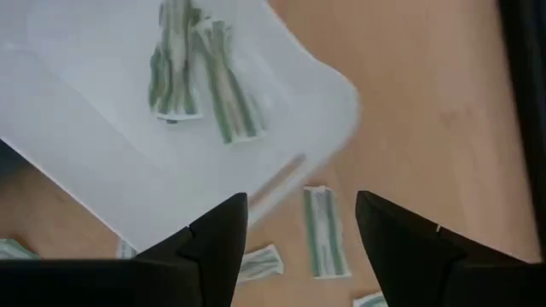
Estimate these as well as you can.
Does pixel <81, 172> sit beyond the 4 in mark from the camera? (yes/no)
Yes
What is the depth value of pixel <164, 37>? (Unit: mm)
192 mm
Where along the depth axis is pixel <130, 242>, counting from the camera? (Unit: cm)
22.3 cm
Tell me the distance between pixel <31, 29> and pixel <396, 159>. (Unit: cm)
29.0 cm
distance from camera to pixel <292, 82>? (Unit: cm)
20.8 cm
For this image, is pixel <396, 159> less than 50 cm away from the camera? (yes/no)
Yes
